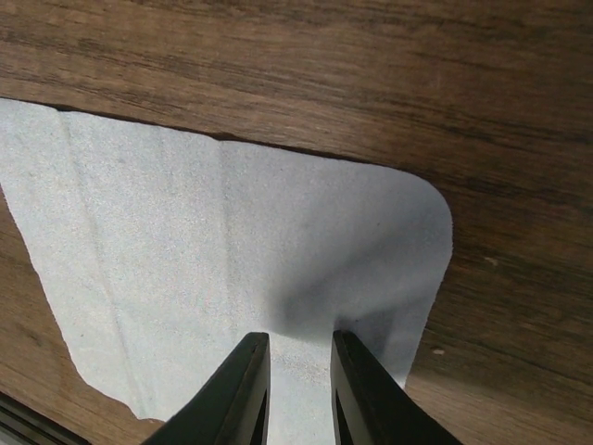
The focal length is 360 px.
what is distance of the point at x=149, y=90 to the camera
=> Roughly 8.2 cm from the viewpoint.
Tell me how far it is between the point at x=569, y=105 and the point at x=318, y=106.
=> The distance is about 4.0 cm.
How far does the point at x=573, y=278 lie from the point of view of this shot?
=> Roughly 6.6 cm from the viewpoint.
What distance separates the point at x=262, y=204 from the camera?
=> Depth: 8.4 cm.
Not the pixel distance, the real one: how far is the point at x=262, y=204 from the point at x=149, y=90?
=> It comes to 3.7 cm.
